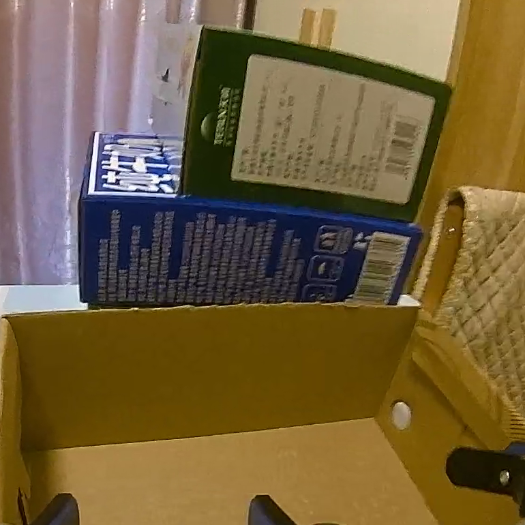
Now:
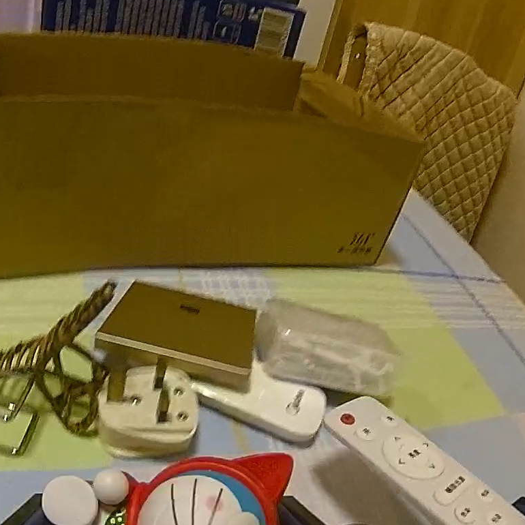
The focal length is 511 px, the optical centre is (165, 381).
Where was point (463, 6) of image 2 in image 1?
out of view
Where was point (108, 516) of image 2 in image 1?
out of view
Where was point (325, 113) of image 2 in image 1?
[447, 396]
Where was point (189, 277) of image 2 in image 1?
out of view
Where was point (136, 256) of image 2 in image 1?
out of view
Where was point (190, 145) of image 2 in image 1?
out of view
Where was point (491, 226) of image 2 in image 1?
out of view
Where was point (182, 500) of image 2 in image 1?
out of view
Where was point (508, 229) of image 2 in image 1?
out of view
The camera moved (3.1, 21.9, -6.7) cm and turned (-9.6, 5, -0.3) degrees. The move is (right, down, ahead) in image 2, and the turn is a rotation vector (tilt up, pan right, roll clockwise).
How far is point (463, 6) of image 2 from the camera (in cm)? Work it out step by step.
Same point in image 1: out of view, so can't triangulate
Depth ≈ 60.7 cm
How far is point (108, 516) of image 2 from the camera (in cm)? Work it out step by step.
Same point in image 1: out of view, so can't triangulate
Depth ≈ 13.9 cm
